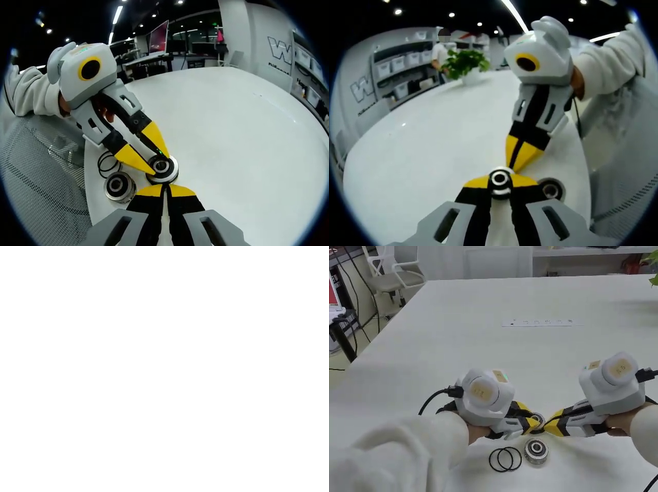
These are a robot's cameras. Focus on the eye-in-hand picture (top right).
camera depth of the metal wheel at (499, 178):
4.8 in.
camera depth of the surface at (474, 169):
6.2 in.
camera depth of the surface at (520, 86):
6.3 in.
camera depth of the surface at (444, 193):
4.8 in.
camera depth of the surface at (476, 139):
8.7 in.
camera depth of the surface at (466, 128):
10.2 in.
